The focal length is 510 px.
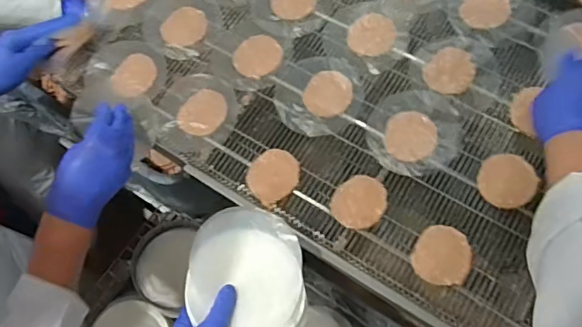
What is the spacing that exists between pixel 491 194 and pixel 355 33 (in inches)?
11.61

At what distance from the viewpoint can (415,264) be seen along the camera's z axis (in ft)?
2.06

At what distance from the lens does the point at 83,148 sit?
0.59m

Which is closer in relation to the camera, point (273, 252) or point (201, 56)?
point (273, 252)

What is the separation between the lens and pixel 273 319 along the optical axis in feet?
1.76

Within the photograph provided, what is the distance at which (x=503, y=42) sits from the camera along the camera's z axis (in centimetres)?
73.3

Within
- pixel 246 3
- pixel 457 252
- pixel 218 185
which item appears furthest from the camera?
pixel 246 3

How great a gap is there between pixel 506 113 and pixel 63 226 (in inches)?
22.69

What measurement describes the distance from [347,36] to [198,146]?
0.27 meters

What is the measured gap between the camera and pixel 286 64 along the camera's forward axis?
2.435ft

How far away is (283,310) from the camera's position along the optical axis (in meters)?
0.54

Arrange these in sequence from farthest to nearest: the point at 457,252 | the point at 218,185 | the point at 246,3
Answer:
the point at 246,3 > the point at 218,185 > the point at 457,252

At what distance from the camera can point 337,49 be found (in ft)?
2.44

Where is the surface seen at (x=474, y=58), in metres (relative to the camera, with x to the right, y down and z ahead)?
(0.256, -0.148, 0.726)

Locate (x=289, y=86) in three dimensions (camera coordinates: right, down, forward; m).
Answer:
(-0.003, -0.110, 0.728)

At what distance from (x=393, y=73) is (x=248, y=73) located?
20.6cm

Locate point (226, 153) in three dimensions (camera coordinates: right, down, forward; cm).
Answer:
(-9.0, -1.3, 70.5)

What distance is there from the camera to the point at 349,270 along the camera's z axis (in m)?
0.64

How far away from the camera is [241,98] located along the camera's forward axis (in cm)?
72.5

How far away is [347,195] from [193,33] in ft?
1.12

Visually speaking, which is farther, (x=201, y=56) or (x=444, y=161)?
(x=201, y=56)

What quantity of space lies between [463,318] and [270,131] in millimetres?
334
